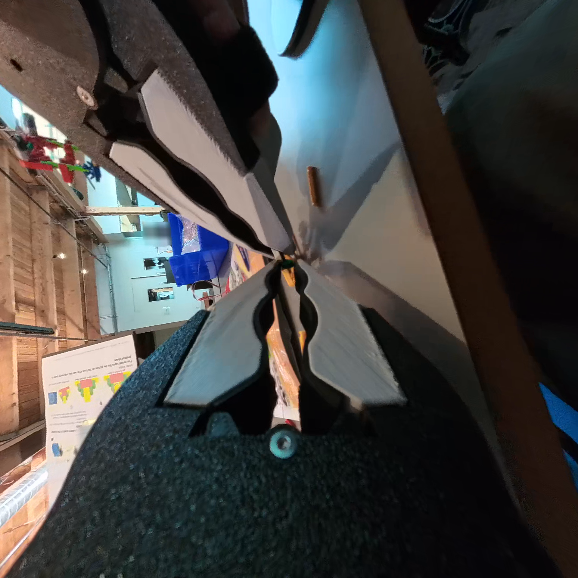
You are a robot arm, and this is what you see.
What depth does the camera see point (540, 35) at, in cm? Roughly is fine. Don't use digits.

Thirteen centimetres.

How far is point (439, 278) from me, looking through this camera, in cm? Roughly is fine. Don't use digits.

Nine centimetres.

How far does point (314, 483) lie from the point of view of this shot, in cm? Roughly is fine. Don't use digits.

Five centimetres.

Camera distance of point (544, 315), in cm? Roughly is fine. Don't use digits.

Twelve centimetres.

